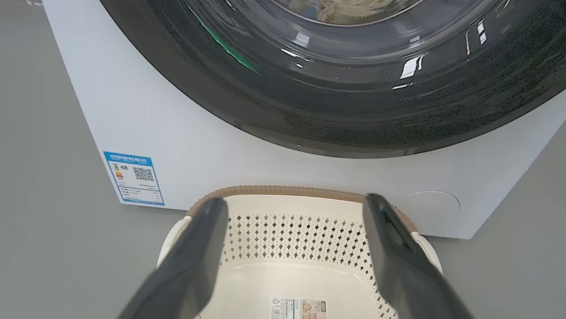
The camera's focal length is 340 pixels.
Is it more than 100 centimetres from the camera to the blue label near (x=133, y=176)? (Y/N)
N.
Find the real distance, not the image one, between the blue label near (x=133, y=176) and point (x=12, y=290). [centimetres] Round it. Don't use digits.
Twenty-one centimetres.
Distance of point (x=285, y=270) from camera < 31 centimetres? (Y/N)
N.
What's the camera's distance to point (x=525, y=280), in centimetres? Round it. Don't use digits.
Fifty-three centimetres.
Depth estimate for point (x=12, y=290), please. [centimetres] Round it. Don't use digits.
Forty-seven centimetres.
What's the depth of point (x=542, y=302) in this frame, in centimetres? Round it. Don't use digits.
Fifty centimetres.
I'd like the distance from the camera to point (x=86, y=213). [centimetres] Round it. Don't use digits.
Fifty-six centimetres.
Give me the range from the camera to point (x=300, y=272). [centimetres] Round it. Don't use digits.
Fifty-one centimetres.
